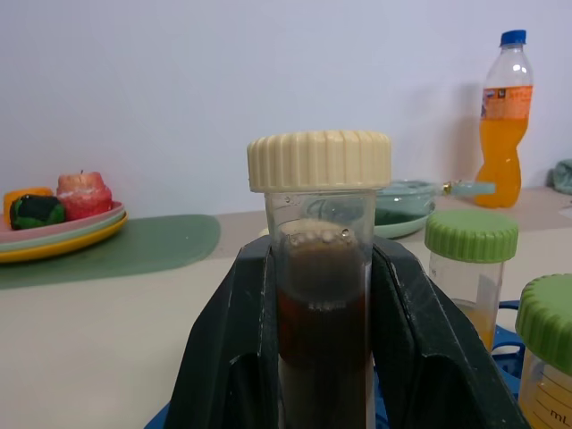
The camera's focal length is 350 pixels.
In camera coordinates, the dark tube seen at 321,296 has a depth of 79 mm.
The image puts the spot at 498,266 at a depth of 135 mm.
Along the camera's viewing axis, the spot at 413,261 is 76 mm out.
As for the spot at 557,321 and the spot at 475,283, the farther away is the spot at 475,283.
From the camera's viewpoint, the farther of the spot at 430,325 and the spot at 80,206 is the spot at 80,206.
